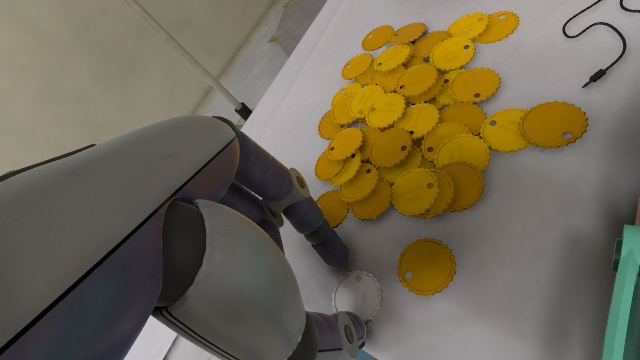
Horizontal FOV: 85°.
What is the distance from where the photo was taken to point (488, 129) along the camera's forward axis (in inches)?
7.73

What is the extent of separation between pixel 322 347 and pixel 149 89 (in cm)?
190.3

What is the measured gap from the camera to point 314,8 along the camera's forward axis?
1.825 metres

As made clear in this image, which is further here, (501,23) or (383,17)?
(383,17)

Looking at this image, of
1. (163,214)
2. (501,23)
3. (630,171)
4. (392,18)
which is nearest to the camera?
(163,214)

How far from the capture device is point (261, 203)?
177 millimetres

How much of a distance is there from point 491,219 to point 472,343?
0.058 meters

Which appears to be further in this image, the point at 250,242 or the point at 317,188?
the point at 317,188

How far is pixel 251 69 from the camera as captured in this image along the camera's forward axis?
1851mm

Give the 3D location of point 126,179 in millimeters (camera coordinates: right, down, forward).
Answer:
(-40, 0, 73)

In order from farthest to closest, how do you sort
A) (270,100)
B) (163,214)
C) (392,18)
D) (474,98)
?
(270,100), (392,18), (474,98), (163,214)

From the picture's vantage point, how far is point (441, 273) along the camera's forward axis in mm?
171

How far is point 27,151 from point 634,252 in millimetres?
1885

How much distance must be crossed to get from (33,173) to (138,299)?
1.25 inches

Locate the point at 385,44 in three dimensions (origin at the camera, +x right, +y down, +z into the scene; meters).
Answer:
(0.053, -0.110, 0.286)

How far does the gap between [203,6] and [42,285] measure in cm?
210.5

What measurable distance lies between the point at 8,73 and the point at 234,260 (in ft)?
5.918

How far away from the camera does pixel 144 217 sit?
70 millimetres

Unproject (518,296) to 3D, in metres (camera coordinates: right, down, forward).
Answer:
(0.084, 0.049, 0.150)

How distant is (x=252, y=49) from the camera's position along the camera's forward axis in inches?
77.63

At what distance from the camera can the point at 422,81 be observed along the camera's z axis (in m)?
0.235

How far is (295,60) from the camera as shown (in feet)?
1.147

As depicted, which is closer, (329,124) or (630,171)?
(630,171)
